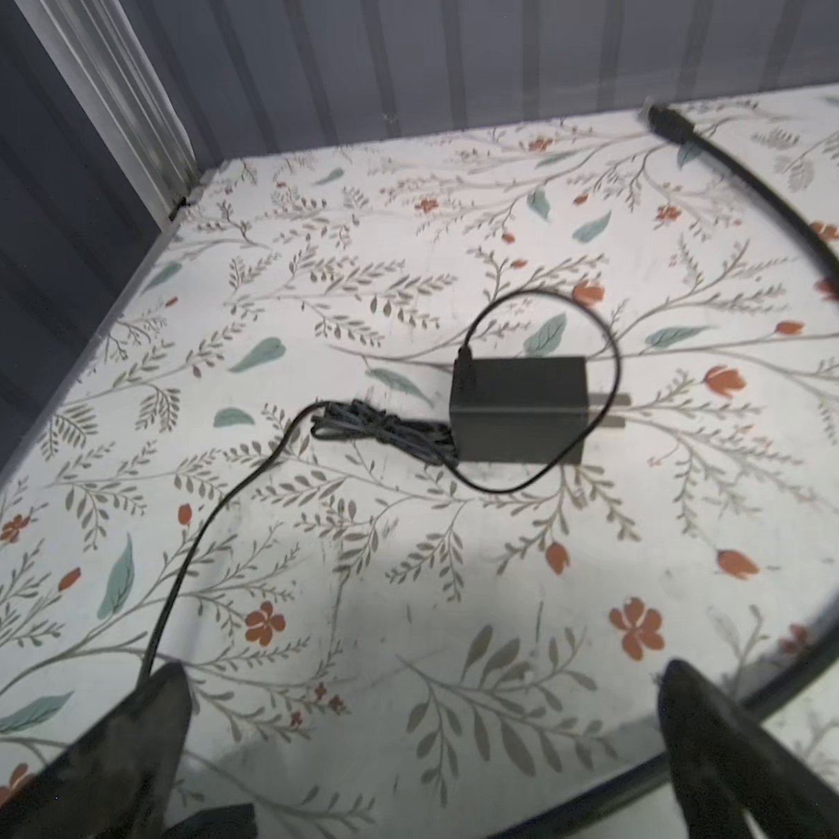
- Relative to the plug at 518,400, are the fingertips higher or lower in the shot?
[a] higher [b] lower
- b
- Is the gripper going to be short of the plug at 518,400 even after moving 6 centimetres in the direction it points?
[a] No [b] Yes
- b
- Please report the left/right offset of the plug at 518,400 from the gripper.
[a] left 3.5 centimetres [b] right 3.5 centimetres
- b
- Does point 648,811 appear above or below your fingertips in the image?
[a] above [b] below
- b
